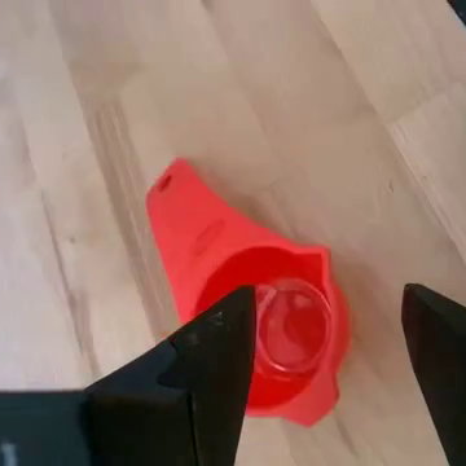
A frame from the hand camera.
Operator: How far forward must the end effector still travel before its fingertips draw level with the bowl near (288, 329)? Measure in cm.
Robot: Roughly 4.6 centimeters.
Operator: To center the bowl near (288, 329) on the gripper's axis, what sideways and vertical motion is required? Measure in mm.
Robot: Go 12 millimeters left and 35 millimeters down.
